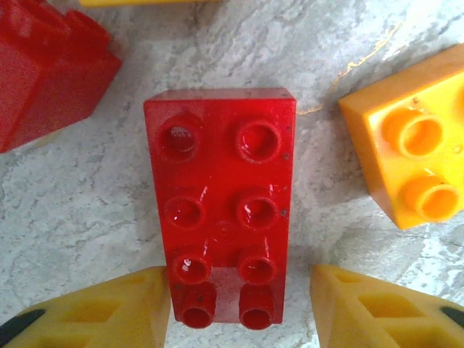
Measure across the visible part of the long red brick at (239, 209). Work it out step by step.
Real size: about 3.1 cm
Edge pixels: (158, 209), (289, 209)
Size in the image = 289 - 158 = 131 px
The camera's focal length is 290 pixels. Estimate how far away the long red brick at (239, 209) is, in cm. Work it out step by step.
Distance from the camera = focal length * real size / size in the image = 290 * 3.1 / 131 = 6.9 cm
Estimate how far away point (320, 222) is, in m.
0.089
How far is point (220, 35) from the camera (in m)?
0.069
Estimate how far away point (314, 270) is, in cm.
8.8
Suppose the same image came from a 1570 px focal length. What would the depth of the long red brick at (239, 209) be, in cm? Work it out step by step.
Distance from the camera = focal length * real size / size in the image = 1570 * 3.1 / 131 = 37.2 cm
